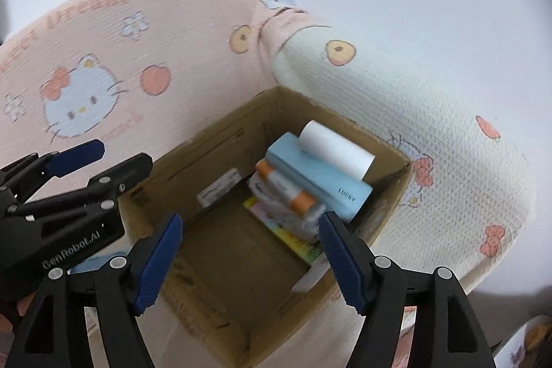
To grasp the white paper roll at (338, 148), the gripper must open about 39 mm.
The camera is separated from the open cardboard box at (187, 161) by 331 mm.
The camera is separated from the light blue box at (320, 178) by 289 mm.
